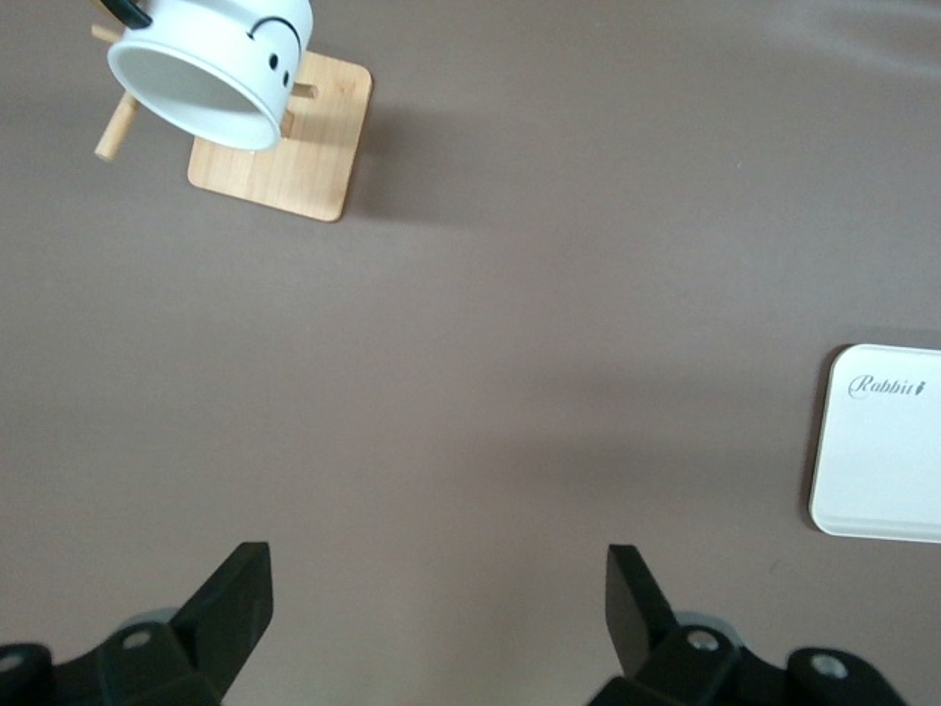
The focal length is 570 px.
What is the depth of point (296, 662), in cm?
65.4
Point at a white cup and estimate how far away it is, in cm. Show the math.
Pixel: (213, 65)
Endpoints: (115, 75), (296, 75)
Span in the image = 296 − 115 = 181 px
Actual span ≈ 10.0 cm
Depth = focal length × actual span ÷ span in the image = 570 × 10.0 ÷ 181 = 31.5 cm
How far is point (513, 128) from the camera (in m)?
0.596
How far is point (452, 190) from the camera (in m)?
0.601
